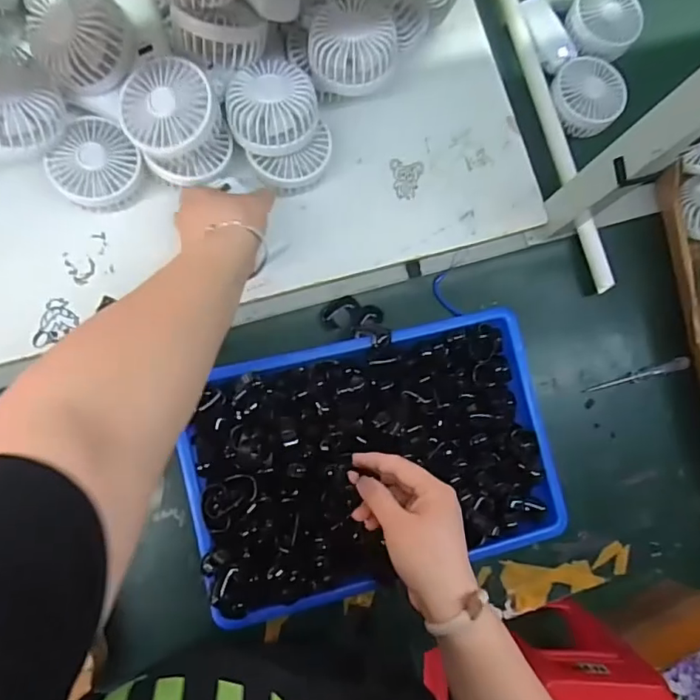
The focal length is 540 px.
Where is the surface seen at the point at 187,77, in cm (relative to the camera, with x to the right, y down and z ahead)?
(-14.5, -24.2, 49.6)

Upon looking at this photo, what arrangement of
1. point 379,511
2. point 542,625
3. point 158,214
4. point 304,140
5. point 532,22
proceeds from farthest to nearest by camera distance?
1. point 542,625
2. point 532,22
3. point 158,214
4. point 304,140
5. point 379,511

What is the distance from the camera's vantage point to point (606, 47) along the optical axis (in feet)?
2.182

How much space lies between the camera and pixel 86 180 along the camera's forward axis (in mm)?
529

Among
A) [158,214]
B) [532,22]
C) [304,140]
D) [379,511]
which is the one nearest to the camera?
[379,511]

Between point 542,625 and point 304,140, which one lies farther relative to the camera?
point 542,625

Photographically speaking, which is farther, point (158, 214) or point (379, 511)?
point (158, 214)

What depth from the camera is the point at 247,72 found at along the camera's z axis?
1.738 feet

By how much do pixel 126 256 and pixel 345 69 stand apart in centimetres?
29.1

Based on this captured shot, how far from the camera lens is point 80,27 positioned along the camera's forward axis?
19.11 inches

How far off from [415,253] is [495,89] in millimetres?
219

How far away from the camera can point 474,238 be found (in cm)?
60.9

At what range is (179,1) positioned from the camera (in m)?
0.495

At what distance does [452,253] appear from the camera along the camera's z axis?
632 millimetres

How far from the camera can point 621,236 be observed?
67.0cm

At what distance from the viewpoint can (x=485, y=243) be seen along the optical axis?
64.0 centimetres

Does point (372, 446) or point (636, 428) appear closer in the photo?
point (372, 446)

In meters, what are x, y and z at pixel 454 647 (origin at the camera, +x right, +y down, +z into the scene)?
(0.076, 0.215, 0.376)

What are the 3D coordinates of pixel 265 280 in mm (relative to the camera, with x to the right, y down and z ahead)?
(-91, -74, 586)

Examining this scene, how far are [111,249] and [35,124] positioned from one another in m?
0.126

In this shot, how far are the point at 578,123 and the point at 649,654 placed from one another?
4.242 feet

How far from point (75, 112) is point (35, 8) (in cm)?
8.4

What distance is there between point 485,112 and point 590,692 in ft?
2.913
